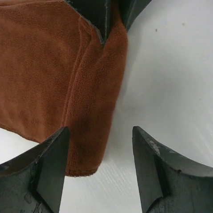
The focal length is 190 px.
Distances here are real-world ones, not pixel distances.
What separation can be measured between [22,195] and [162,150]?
6.5 centimetres

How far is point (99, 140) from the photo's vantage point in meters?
0.170

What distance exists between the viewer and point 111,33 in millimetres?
148

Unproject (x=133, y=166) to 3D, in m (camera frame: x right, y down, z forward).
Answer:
(0.024, 0.054, 0.173)

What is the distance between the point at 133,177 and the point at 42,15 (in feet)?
0.584

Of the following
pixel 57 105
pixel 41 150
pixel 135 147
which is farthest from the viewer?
pixel 57 105

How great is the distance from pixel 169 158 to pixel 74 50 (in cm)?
13.3

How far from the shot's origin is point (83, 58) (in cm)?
16.3

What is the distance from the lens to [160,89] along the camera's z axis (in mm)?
159

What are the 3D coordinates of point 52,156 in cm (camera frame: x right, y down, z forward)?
(-2.8, 2.6, 9.9)

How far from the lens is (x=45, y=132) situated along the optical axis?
0.198m

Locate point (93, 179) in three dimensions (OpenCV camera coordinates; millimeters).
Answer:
(-13, 74, 191)

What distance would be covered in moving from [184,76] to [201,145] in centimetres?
5.5

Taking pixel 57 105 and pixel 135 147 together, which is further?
pixel 57 105

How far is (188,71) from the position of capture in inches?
5.89

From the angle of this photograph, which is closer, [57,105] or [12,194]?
[12,194]

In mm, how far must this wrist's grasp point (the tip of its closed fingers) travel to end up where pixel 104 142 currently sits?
27

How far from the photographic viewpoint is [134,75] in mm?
167

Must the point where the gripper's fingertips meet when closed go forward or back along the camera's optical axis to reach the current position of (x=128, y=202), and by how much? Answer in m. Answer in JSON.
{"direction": "forward", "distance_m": 0.028}

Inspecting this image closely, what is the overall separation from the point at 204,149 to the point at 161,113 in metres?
0.042

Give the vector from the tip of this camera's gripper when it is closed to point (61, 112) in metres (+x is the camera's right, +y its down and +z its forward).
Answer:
(-0.039, -0.013, 0.036)

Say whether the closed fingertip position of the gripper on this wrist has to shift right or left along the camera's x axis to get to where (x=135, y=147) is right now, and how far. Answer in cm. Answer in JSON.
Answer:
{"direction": "right", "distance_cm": 2.5}

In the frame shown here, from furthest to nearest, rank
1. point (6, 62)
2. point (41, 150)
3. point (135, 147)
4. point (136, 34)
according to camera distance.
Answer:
1. point (6, 62)
2. point (136, 34)
3. point (135, 147)
4. point (41, 150)

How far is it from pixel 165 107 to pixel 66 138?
8.3 centimetres

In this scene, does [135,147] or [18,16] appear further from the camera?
[18,16]

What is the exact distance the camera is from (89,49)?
0.527 ft

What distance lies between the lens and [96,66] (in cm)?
15.8
